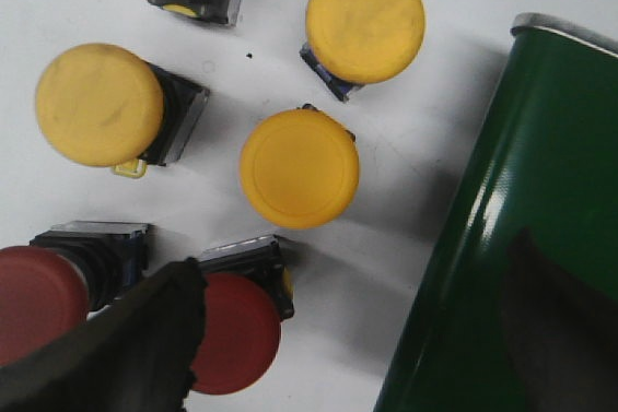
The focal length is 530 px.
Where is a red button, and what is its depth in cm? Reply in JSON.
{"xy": [238, 346], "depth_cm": 17.0}
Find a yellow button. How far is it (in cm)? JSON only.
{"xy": [365, 14], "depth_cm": 16.9}
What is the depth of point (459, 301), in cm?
18.2
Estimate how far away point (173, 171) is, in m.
0.241
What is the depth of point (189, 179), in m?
0.242
